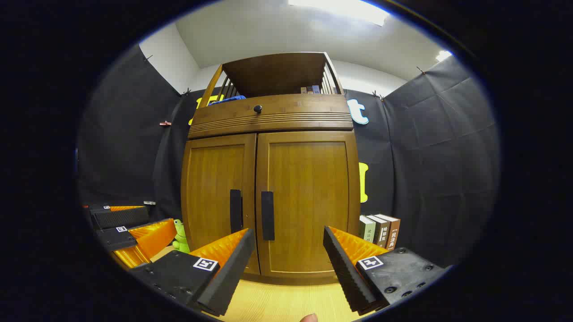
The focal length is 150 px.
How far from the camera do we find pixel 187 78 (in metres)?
1.382

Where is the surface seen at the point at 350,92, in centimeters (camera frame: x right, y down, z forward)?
(61.1, -78.9, 114.2)

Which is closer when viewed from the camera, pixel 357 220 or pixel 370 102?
pixel 357 220

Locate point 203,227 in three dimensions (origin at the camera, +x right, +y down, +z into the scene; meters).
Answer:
(-0.269, 0.230, 0.363)

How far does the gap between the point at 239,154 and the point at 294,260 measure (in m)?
0.390

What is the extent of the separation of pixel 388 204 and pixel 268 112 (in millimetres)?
1171

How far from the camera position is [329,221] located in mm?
339

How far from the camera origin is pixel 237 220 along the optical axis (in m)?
0.330

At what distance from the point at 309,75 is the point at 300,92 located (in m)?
0.179

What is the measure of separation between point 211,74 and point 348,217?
2.480 meters

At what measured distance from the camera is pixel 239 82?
0.778m

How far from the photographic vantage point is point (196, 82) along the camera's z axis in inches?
60.11

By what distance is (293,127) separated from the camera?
1.322ft

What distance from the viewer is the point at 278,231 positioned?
0.347m

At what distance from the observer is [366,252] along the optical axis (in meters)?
0.078

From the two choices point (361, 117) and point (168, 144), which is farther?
point (361, 117)

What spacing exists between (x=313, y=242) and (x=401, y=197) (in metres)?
0.983

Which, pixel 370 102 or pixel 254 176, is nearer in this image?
pixel 254 176

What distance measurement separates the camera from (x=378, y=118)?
3.509 feet

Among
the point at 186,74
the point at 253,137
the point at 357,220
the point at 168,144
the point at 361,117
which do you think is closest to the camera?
the point at 357,220

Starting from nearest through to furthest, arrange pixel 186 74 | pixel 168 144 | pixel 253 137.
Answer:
pixel 253 137 → pixel 168 144 → pixel 186 74

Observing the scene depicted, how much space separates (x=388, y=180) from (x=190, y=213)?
130.6 centimetres

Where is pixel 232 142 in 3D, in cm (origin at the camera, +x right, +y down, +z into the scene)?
(-16.8, -7.4, 41.1)
